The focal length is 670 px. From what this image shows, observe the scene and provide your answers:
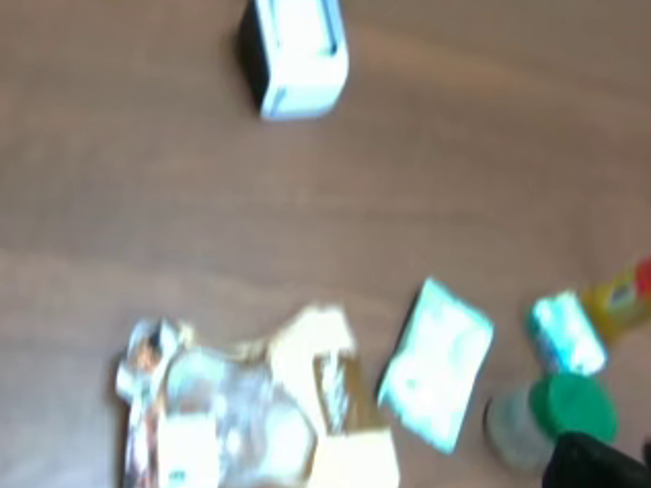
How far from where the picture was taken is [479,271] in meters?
0.719

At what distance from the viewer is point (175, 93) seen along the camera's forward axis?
65.3 centimetres

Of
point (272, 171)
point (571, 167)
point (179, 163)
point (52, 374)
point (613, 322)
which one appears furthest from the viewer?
point (571, 167)

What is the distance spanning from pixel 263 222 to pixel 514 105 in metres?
0.412

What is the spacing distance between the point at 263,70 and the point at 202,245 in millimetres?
194

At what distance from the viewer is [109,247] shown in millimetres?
547

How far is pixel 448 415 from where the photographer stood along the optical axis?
603mm

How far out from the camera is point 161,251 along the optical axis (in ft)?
1.862

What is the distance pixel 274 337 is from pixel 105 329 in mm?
140

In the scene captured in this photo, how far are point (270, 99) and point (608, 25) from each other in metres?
0.473

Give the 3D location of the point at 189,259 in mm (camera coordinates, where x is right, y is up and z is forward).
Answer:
(-120, -13, 576)

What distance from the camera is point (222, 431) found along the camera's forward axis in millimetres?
484

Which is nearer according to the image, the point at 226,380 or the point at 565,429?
the point at 226,380

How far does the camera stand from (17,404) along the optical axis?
0.460 metres

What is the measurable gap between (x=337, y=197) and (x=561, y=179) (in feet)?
1.034

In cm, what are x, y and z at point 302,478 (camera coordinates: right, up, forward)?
(-1.9, -18.1, 52.1)

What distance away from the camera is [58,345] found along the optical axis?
19.37 inches

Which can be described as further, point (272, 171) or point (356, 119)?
point (356, 119)

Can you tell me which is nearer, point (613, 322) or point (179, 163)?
point (179, 163)

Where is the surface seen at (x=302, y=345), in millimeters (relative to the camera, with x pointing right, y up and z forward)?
(-21, -83, 556)

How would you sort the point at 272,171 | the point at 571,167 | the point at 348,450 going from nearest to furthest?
the point at 348,450
the point at 272,171
the point at 571,167

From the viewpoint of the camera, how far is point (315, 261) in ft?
2.080

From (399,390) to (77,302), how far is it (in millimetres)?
282
